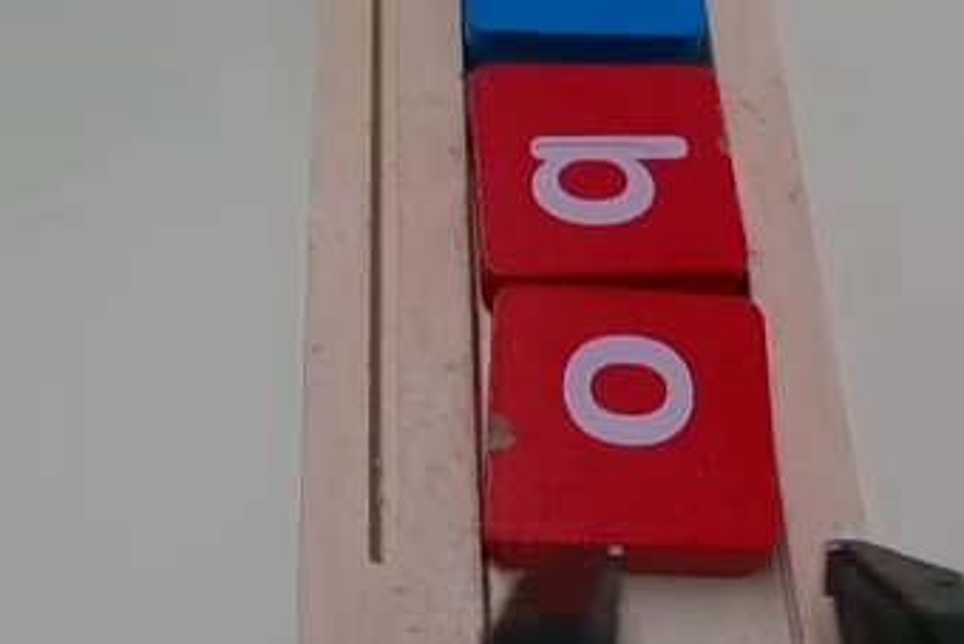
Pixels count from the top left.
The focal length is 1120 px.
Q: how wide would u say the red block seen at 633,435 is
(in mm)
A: ~31 millimetres
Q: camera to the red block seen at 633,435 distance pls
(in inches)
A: ~4.8 inches
